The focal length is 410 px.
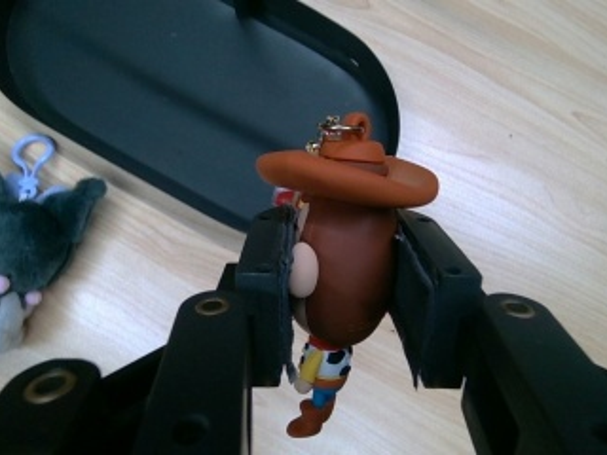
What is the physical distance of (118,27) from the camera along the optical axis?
29.8 cm

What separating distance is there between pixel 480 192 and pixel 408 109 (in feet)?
0.264

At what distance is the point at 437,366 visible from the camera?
0.079 meters

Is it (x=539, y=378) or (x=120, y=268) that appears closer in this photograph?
(x=539, y=378)

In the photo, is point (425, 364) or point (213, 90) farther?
point (213, 90)

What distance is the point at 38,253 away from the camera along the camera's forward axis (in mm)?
250

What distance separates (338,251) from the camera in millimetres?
89

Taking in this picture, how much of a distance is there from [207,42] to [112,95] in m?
0.078

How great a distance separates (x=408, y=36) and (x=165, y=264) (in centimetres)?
24.3

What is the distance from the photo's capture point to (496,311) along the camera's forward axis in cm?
7.1

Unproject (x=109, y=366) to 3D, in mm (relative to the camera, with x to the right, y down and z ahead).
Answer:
(-132, 95, 281)

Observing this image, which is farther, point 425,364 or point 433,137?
point 433,137

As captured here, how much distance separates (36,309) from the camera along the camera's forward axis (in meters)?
0.283

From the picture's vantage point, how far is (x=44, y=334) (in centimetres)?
28.1

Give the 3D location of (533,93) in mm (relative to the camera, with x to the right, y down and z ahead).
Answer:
(173, -100, 305)

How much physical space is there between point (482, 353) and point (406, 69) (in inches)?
10.90

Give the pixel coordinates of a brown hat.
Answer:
[348,182]

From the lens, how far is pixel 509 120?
0.303m
